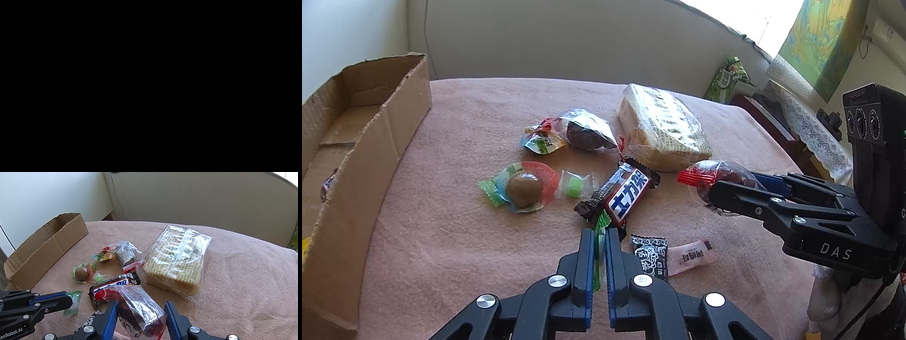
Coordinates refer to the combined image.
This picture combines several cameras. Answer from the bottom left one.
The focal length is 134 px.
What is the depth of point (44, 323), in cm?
17.0
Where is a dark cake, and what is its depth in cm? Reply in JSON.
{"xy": [139, 313], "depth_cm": 9.5}
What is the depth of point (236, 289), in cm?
15.7
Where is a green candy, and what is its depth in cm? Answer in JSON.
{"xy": [75, 303], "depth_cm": 16.2}
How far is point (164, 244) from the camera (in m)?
0.192
